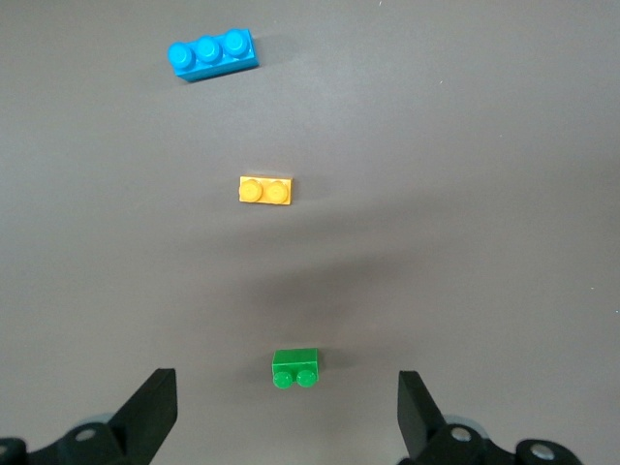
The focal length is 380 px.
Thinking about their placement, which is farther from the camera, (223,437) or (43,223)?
(223,437)

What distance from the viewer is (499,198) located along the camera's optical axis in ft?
1.64

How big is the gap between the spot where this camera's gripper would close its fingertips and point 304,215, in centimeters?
35.2

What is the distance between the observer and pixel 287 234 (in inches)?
20.11

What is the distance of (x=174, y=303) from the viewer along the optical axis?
1.750 feet

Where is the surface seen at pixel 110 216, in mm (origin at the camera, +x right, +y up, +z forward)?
(-273, 27, 504)

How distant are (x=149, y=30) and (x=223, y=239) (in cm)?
27.2

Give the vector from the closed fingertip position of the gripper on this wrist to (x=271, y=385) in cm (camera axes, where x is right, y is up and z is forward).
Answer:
(-5.2, -16.2, 40.1)

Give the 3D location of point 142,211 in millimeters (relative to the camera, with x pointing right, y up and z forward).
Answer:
(-228, 34, 502)

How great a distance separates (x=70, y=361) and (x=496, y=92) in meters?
0.70

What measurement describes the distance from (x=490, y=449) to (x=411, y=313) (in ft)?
1.47

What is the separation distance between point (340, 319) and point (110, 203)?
1.156ft

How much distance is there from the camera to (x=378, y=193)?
1.634 feet

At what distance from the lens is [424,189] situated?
49.7 centimetres

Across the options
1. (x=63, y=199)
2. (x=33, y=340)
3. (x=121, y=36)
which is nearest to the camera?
(x=121, y=36)

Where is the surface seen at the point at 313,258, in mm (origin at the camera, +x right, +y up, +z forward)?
(0, -30, 519)

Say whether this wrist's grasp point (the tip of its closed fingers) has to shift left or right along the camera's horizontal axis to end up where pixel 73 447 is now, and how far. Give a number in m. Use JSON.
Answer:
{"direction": "left", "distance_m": 0.053}

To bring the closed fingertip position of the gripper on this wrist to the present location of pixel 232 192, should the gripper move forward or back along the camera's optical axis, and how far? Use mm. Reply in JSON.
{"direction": "forward", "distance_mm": 333}

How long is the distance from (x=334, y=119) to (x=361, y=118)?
0.03 m

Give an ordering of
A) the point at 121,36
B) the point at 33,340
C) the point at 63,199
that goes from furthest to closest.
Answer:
the point at 33,340 > the point at 63,199 > the point at 121,36

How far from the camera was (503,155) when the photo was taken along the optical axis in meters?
0.49

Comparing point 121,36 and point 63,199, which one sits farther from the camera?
point 63,199

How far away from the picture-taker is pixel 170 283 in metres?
0.53

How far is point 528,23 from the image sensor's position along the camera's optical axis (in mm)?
451

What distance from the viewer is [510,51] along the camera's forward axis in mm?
458

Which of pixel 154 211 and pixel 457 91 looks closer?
pixel 457 91

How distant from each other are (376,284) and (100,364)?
1.400ft
